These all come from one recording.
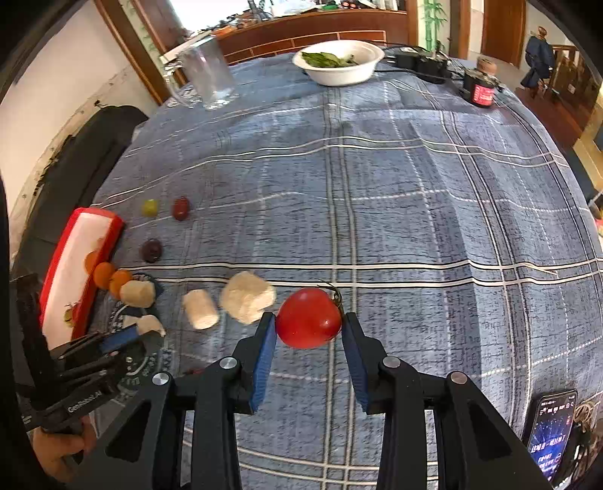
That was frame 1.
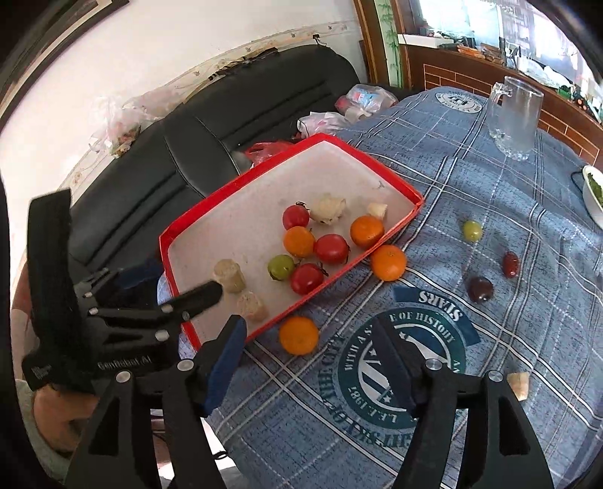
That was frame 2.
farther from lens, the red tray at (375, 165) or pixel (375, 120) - Pixel (375, 120).
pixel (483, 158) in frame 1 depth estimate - 194 millimetres.
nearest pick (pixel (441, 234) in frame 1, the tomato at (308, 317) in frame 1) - The tomato at (308, 317) in frame 1.
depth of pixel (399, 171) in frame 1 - 204 millimetres.
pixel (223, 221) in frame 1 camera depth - 224 millimetres.
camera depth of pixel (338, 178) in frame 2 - 308 millimetres.
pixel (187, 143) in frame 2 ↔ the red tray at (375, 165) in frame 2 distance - 800 millimetres.
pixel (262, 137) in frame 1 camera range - 270 millimetres.
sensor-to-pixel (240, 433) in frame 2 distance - 168 millimetres.
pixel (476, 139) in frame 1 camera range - 206 millimetres.
